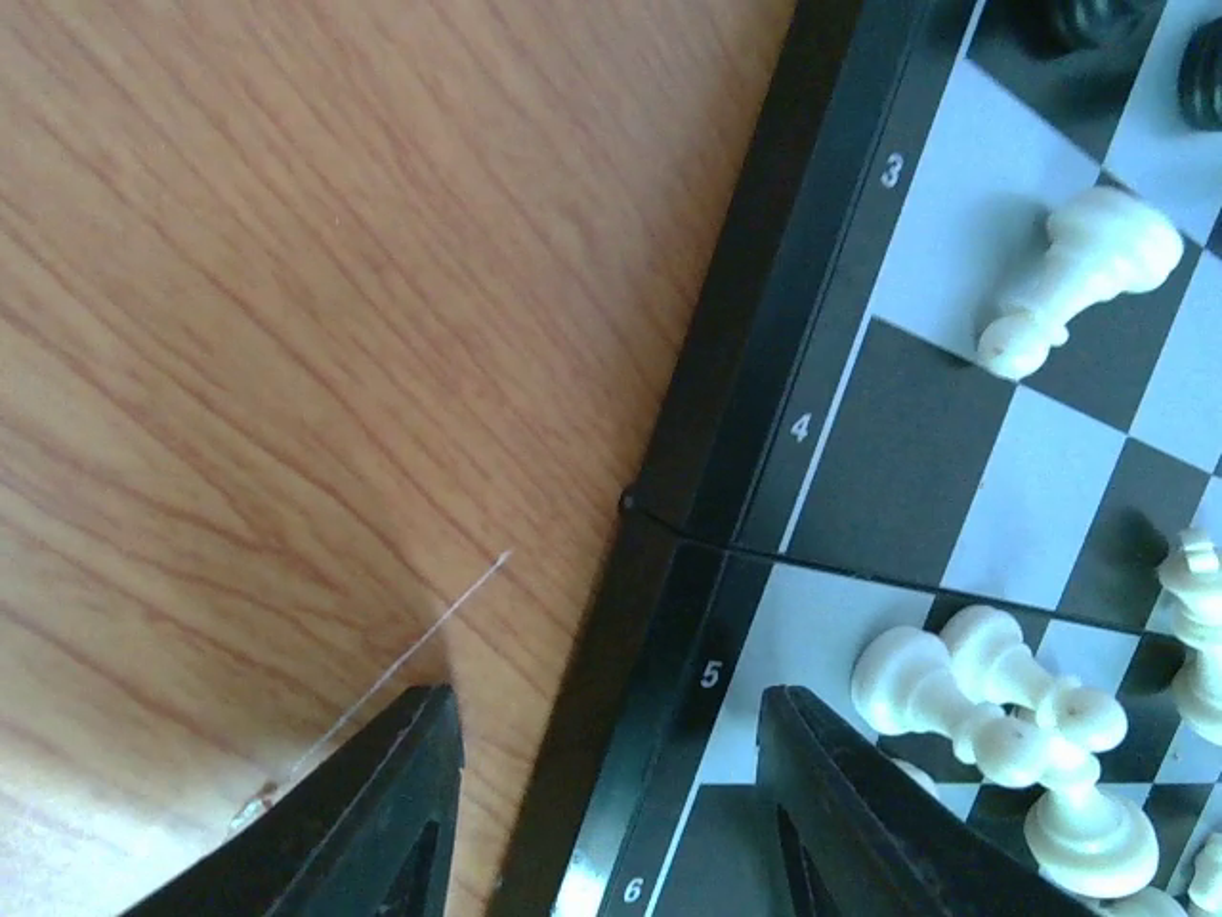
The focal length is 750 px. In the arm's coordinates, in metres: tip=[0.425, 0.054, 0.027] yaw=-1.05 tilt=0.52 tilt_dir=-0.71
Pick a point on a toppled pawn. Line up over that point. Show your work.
Toppled pawn: pixel (1114, 247)
Spot straight below the gripper: (609, 731)
Gap right in the image: about 0.061 m
Gap up in the image: about 0.060 m
Image right, in the arm's axes = (cos(yaw), sin(yaw)) = (cos(-1.05), sin(-1.05)) = (0.498, -0.867)
Image up, in the arm's axes = (-sin(yaw), cos(yaw)) = (0.867, 0.498)
Move = gap right * image right + gap up * image up = 0.061 * (0.498, -0.867) + 0.060 * (0.867, 0.498) = (0.082, -0.023) m
Goal = tip + move = (0.425, 0.054) + (0.082, -0.023) = (0.507, 0.031) m
Length of the move = sqrt(0.082^2 + (-0.023)^2) = 0.085 m
Lined up before the move (within 0.02 m)? 0.085 >= 0.02, so no
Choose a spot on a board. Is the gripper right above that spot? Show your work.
Board: pixel (923, 486)
Spot straight below the gripper: (609, 731)
Gap right in the image: about 0.045 m
Gap up in the image: about 0.028 m
Image right, in the arm's axes = (cos(yaw), sin(yaw)) = (cos(-1.05), sin(-1.05)) = (0.498, -0.867)
Image up, in the arm's axes = (-sin(yaw), cos(yaw)) = (0.867, 0.498)
Move = gap right * image right + gap up * image up = 0.045 * (0.498, -0.867) + 0.028 * (0.867, 0.498) = (0.047, -0.025) m
Goal = tip + move = (0.425, 0.054) + (0.047, -0.025) = (0.472, 0.029) m
Length of the move = sqrt(0.047^2 + (-0.025)^2) = 0.053 m
Lined up (within 0.02 m)? 0.053 >= 0.02, so no
